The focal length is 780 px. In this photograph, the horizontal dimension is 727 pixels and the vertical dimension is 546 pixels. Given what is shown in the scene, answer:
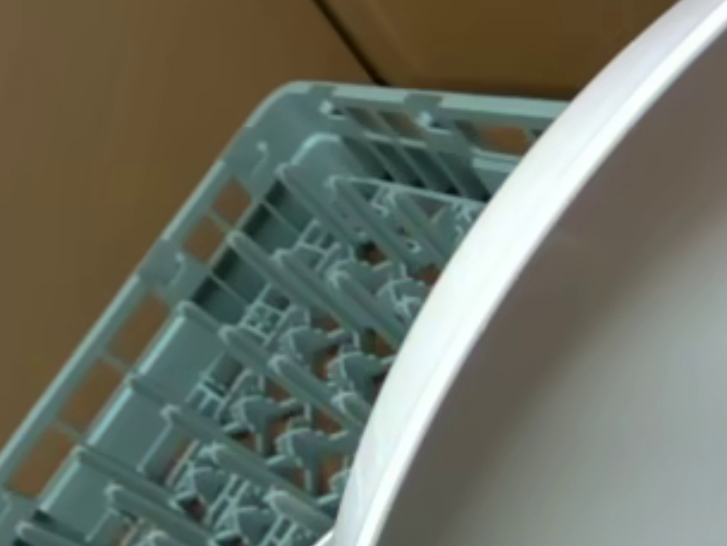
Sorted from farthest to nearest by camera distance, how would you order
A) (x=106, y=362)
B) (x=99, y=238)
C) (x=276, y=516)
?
(x=99, y=238) → (x=106, y=362) → (x=276, y=516)

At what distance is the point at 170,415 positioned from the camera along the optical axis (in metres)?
0.476

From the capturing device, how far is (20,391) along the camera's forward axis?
1.833 ft

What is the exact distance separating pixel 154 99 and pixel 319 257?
0.594 ft

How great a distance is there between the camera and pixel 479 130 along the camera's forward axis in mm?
432

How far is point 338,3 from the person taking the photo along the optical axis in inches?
25.27

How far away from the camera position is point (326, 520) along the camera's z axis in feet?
1.322

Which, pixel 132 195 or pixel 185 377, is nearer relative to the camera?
pixel 185 377

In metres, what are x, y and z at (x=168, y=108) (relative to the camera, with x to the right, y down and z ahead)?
(-0.149, -0.124, 0.596)

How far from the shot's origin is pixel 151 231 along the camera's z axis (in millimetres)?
604

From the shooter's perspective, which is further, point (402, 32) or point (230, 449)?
point (402, 32)

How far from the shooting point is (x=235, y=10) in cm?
61.7

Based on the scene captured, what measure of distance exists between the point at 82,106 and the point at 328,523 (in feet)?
1.128

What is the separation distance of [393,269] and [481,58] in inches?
6.67

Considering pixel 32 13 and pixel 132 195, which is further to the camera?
pixel 132 195

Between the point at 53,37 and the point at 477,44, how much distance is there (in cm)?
28.7

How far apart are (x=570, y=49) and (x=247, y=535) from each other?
1.095 feet

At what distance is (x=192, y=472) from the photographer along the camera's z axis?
466 mm

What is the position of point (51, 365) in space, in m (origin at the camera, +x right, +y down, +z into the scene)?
(-0.234, 0.069, 0.569)

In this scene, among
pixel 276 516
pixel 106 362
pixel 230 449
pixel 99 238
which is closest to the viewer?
pixel 276 516

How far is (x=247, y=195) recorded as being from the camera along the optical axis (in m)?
0.540

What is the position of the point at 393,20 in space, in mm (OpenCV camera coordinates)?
(21, -186, 594)

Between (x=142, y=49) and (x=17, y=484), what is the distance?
0.319 metres
